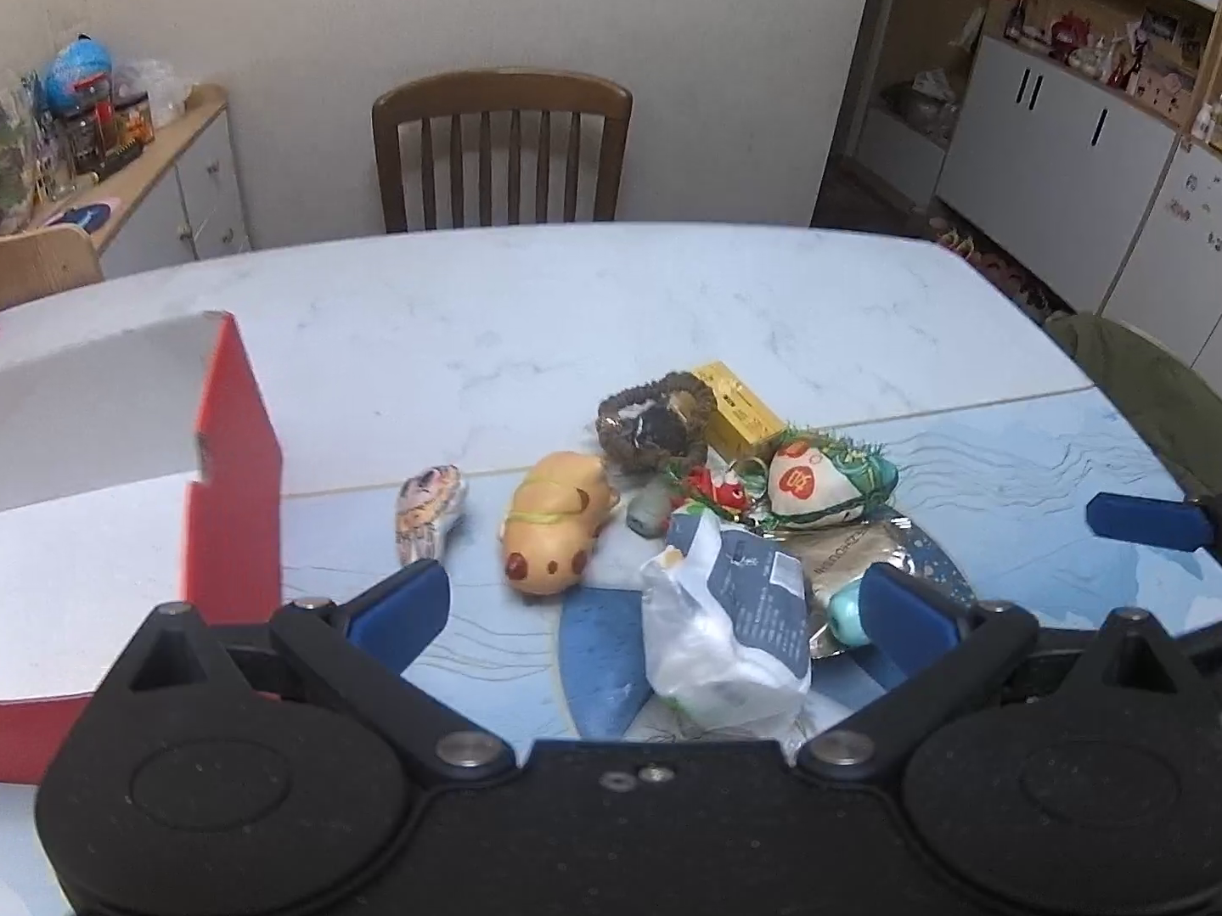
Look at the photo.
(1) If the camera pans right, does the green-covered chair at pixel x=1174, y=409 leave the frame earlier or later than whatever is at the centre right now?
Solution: Later
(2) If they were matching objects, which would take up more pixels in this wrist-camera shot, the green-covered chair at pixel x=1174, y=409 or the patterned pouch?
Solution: The patterned pouch
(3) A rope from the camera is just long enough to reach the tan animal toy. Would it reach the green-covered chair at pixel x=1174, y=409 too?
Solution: No
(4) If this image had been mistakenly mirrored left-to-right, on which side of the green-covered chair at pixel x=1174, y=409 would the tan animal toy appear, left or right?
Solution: Right
